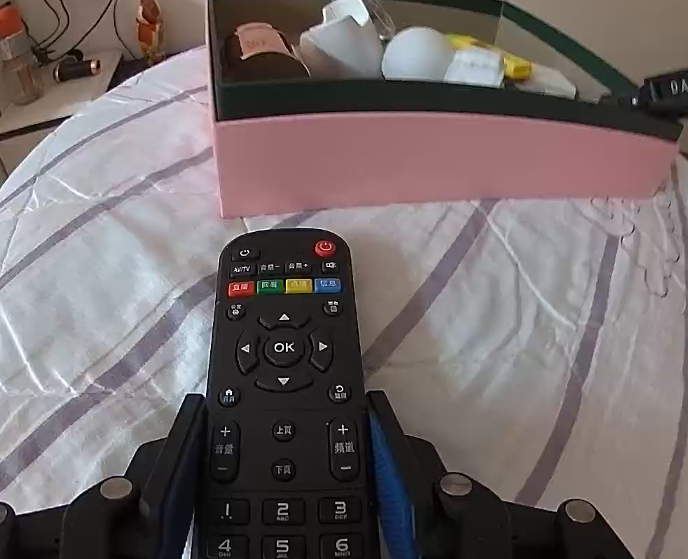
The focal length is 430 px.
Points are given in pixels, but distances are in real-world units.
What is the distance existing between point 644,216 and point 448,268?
0.535 ft

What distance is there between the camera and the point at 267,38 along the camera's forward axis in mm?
198

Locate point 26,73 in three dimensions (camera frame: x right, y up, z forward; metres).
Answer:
(-0.732, 0.509, 0.735)

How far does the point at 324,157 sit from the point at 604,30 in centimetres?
193.3

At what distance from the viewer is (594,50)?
143.0cm

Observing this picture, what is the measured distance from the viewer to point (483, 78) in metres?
0.203

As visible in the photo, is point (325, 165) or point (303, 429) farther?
point (325, 165)

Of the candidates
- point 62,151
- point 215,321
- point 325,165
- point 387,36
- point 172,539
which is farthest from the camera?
point 387,36

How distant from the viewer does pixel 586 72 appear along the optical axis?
0.275 meters

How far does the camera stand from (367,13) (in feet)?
0.751

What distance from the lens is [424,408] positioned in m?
0.127

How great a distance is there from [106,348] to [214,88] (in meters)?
0.098

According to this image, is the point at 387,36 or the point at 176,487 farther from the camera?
the point at 387,36

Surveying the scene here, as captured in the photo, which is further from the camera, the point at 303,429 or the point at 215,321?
the point at 215,321

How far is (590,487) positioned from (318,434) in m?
0.094

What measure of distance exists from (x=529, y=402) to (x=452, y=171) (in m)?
0.105

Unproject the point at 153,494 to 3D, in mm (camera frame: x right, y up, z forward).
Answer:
(-35, -41, 69)

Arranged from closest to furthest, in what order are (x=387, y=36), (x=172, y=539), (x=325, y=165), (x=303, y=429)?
(x=172, y=539), (x=303, y=429), (x=325, y=165), (x=387, y=36)

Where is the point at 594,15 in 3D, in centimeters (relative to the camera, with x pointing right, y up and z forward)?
(106.6, 106.4, 129.6)

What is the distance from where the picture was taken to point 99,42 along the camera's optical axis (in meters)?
0.956

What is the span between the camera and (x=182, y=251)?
155 mm

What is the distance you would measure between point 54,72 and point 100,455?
3.844 ft

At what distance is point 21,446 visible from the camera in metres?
0.096
